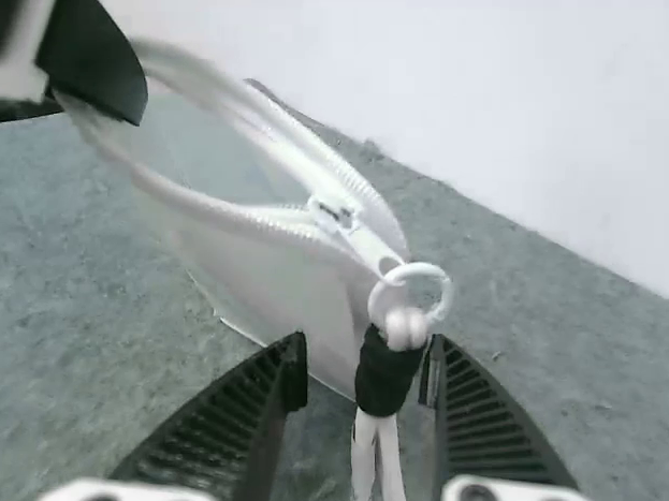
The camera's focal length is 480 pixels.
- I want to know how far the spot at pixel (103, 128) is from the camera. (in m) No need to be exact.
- ~0.15 m.
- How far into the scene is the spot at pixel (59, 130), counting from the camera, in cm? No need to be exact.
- ~49 cm.
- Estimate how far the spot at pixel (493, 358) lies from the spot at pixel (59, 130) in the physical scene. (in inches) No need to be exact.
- ~18 in.
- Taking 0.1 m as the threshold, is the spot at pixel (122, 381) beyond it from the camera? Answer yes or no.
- Yes.
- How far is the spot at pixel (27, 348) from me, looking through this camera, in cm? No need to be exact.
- ~30 cm.
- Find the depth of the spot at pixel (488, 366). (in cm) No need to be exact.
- ~30 cm.
